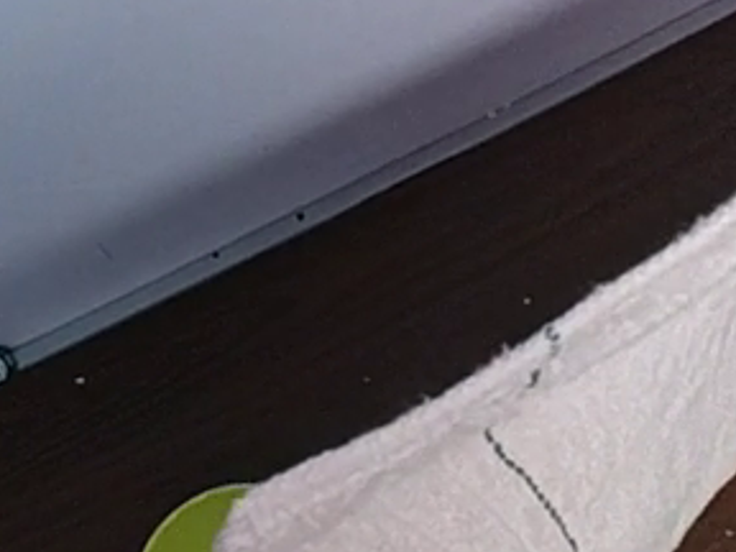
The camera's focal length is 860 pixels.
range to pixel (70, 387): 58.0 cm
pixel (302, 103) to pixel (652, 154) dist: 24.8 cm
more distant: pixel (652, 154) or pixel (39, 70): pixel (652, 154)
